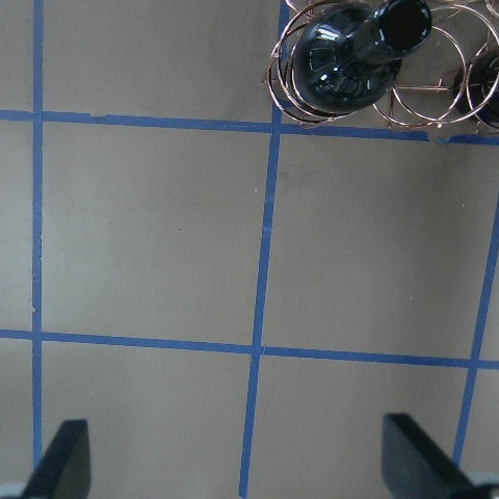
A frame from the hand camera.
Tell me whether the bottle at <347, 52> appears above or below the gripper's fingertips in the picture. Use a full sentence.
The bottle at <347, 52> appears above the gripper's fingertips in the picture.

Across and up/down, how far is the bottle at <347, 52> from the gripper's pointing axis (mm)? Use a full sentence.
The alignment correction needed for the bottle at <347, 52> in the tool frame is 78 millimeters right and 164 millimeters up.

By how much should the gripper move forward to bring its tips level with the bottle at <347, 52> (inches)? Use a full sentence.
Ignoring sideways offset, the bottle at <347, 52> is ahead of the fingertips along the tool axis by 5.6 inches.

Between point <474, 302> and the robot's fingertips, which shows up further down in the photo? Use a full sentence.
The robot's fingertips are further down in the photo.

